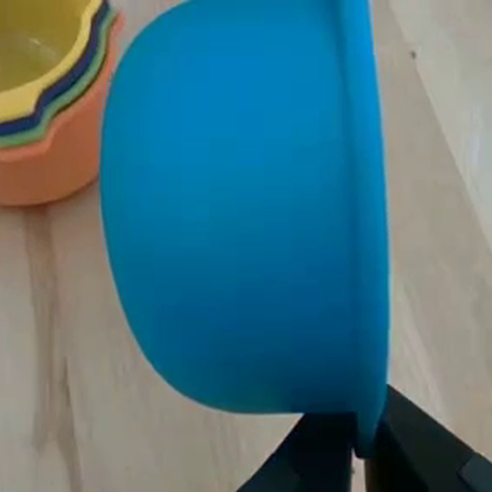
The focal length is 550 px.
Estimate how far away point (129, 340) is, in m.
0.210
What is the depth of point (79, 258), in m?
0.219
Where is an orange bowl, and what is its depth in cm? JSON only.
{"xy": [30, 174], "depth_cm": 19.4}
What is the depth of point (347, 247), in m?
0.076
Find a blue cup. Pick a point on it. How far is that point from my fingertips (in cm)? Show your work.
Where the fingertips would meet: at (347, 405), depth ~ 10.9 cm
Blue cup: at (244, 191), depth ~ 7.5 cm
Forward = object depth - fingertip depth = 7.5 - 10.9 = -3.4 cm
Right of the fingertips ~ -1.7 cm
Down from the fingertips ~ -3.5 cm
Distance = sqrt(forward**2 + right**2 + down**2) = sqrt((-3.4)**2 + (-1.7)**2 + (-3.5)**2) = 5.2 cm
